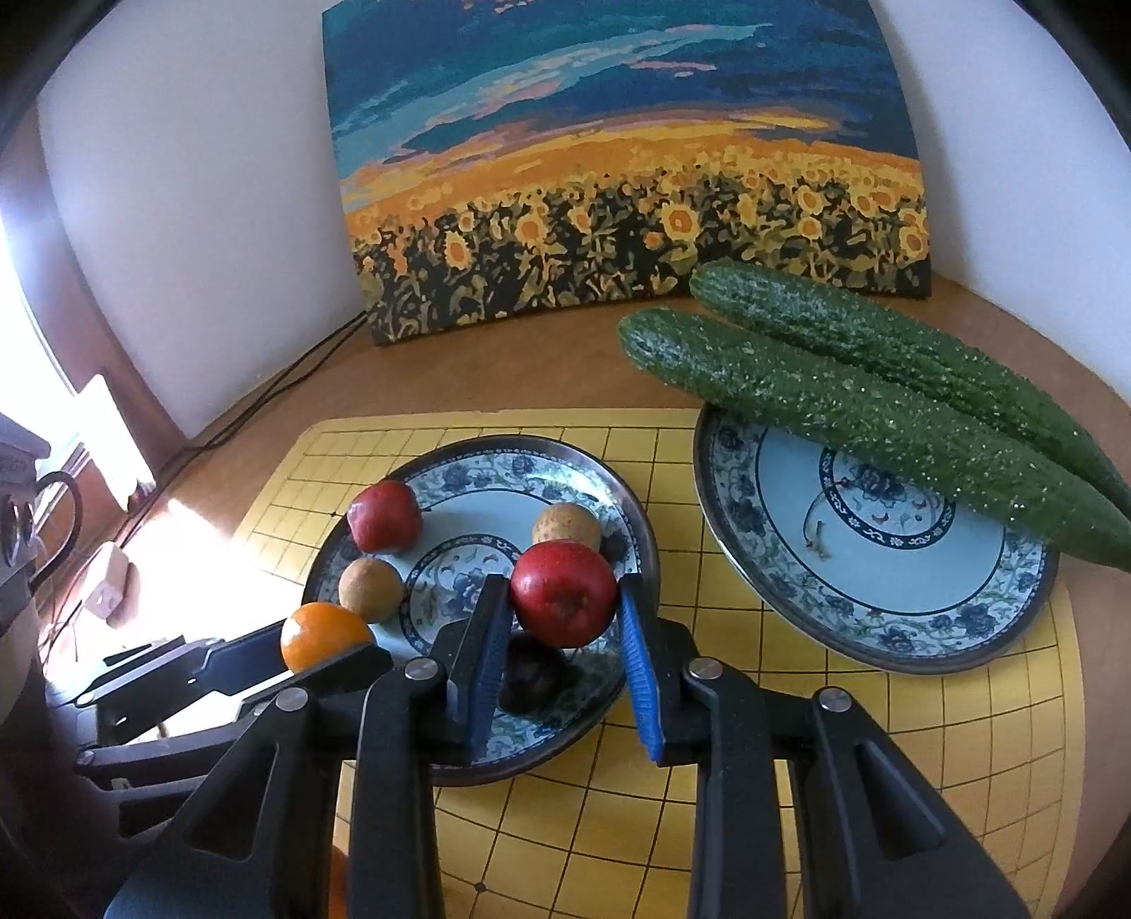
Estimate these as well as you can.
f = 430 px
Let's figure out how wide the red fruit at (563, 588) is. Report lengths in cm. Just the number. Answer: 2.8
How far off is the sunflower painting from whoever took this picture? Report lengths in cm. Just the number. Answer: 26.0
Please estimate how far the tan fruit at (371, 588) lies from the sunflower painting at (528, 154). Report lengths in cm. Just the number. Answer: 30.6
